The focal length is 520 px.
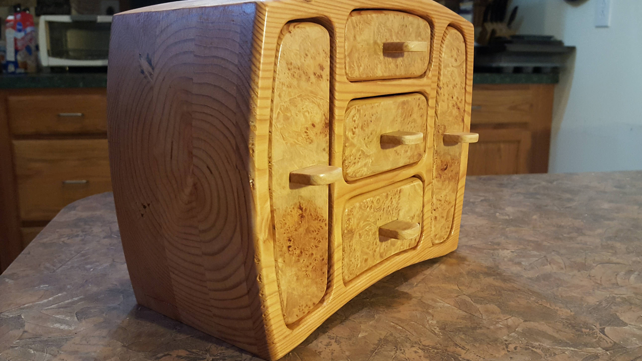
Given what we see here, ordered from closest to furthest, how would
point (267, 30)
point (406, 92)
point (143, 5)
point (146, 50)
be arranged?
1. point (267, 30)
2. point (146, 50)
3. point (406, 92)
4. point (143, 5)

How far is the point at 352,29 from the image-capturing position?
0.53 m

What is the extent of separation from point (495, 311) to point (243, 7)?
15.8 inches

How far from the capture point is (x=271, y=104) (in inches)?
17.8

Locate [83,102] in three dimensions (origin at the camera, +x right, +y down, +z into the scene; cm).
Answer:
(-90, -30, 200)

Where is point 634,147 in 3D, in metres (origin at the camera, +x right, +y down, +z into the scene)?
(1.16, -0.12, 1.90)

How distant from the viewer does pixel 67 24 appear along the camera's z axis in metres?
2.17

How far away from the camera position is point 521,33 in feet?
8.97

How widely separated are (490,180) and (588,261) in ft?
1.55

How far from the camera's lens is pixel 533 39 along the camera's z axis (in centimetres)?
227

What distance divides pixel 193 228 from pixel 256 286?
9 cm

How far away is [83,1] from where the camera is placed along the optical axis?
103 inches

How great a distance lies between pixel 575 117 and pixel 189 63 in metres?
2.17

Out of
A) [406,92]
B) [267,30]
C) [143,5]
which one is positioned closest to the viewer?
[267,30]

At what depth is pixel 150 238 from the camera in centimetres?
55

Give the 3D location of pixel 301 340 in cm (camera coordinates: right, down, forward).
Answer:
(-2, 16, 51)

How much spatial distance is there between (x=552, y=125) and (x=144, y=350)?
7.71ft

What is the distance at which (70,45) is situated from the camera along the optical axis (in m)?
2.17

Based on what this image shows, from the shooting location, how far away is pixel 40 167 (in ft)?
6.72

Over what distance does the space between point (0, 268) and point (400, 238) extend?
6.76 feet

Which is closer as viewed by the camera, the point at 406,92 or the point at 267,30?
the point at 267,30

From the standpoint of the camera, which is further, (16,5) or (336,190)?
(16,5)

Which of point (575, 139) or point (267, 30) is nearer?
point (267, 30)
